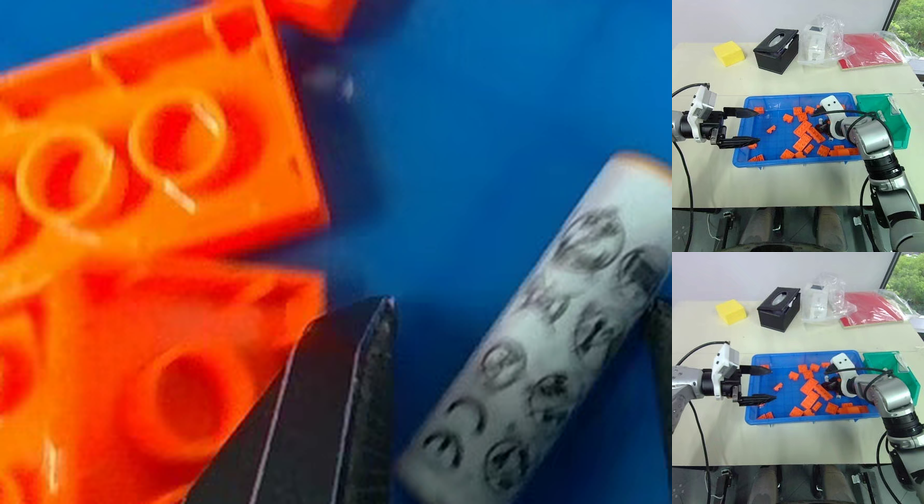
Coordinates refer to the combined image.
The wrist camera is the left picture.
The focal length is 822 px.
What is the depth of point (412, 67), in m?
0.12
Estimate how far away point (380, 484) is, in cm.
8.7
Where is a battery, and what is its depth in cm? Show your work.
Pixel: (559, 374)
Edge pixels: (505, 309), (598, 375)
Apparent span = sqrt((598 - 505)^2 + (375 - 309)^2) = 114 px
Real span ≈ 1.4 cm
Distance = focal length * real span / apparent span = 822 * 1.4 / 114 = 10.1 cm
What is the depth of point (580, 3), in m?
0.12
